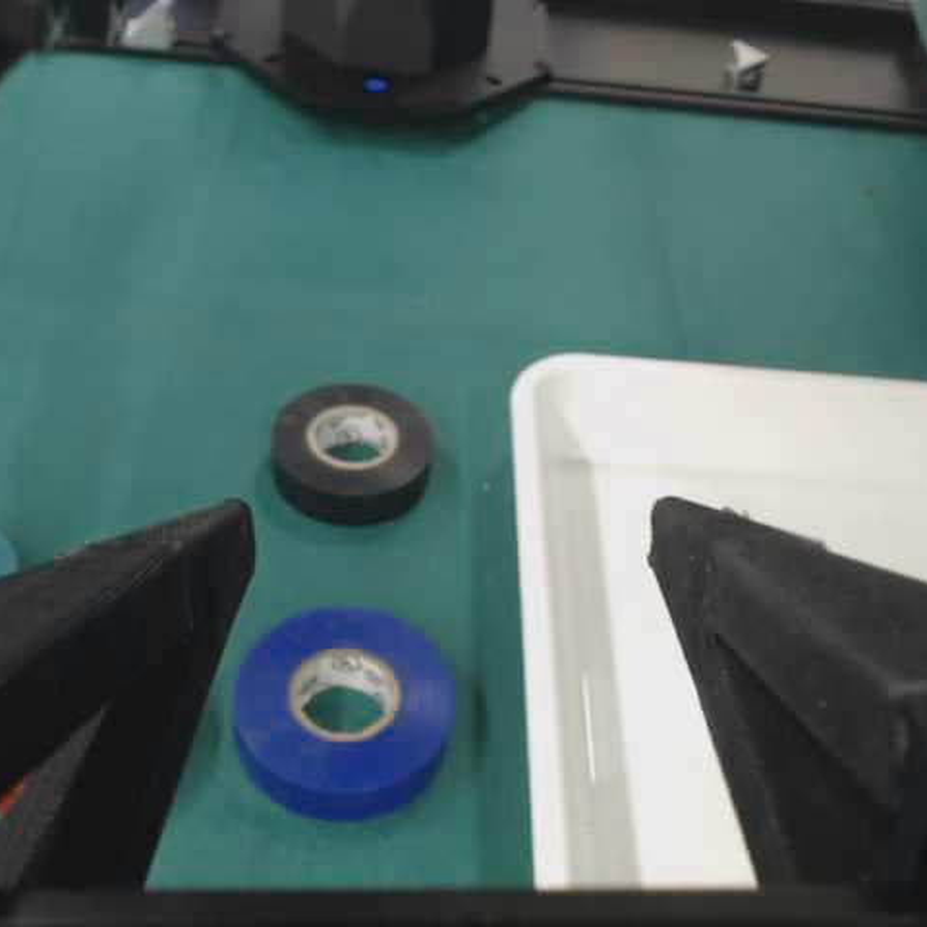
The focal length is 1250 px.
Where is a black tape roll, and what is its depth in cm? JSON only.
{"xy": [338, 491], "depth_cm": 48.0}
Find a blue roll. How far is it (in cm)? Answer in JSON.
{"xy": [325, 773], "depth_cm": 39.4}
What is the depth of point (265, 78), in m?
0.71
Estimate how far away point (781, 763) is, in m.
0.12
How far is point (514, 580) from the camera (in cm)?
48.3
